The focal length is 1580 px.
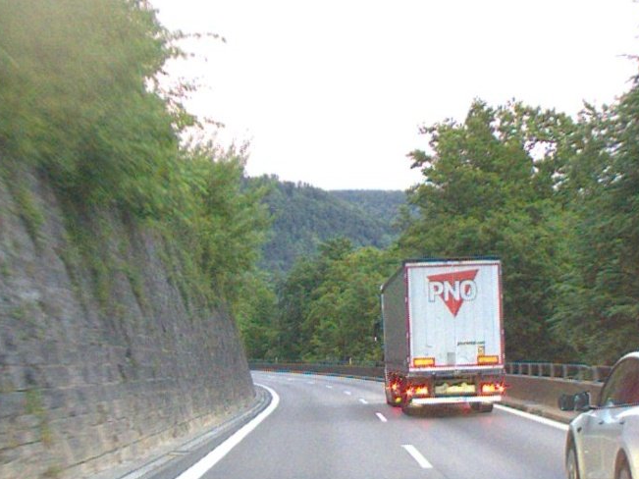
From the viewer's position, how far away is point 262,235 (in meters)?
63.0

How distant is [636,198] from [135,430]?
40056 millimetres

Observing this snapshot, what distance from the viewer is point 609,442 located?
562 inches

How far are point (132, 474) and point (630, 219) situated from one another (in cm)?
4387

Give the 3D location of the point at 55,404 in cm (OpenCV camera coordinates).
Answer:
(-336, 202, 2025)

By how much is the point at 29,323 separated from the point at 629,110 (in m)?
50.5

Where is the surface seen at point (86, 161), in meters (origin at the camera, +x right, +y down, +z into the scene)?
(-3.88, -1.23, 26.78)

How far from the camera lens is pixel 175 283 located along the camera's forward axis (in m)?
43.8

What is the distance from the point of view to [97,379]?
24.3 metres

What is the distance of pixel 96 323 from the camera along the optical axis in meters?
26.2

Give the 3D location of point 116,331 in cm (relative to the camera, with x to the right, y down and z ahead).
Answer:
(-361, 156, 2836)

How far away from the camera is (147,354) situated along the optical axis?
1250 inches

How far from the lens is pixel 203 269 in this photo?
55028 mm

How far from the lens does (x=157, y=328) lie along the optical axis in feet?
115

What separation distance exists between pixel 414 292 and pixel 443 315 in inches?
36.4

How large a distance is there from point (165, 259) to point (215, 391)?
627 centimetres

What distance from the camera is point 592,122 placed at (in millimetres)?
78700

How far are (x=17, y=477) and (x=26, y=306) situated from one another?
3.62 m
